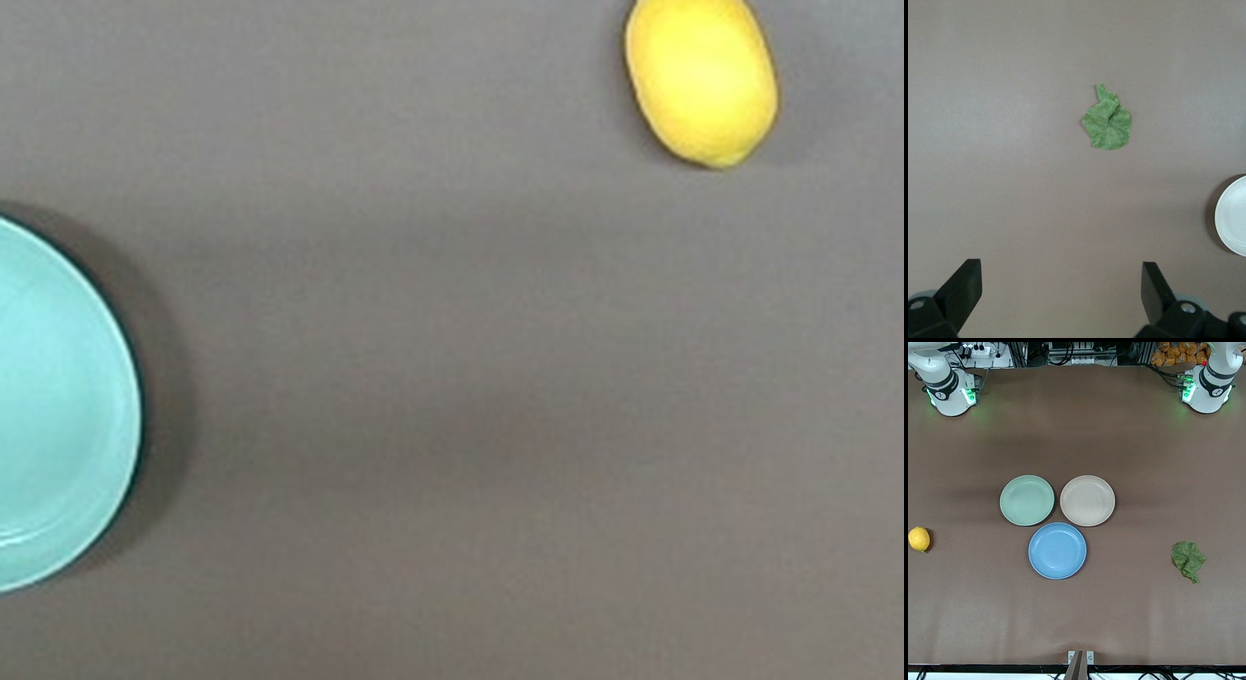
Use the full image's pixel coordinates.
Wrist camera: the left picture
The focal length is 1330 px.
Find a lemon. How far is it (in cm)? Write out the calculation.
Location: (700, 67)
Edge pixels: (627, 84), (767, 49)
Apparent size = sqrt((767 - 627)^2 + (84 - 49)^2) = 144 px
True size: about 6.2 cm
Distance from the camera = focal length * true size / apparent size = 1330 * 6.2 / 144 = 57.3 cm
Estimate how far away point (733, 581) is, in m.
0.660
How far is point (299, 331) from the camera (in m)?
0.645
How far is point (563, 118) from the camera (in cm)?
62.0
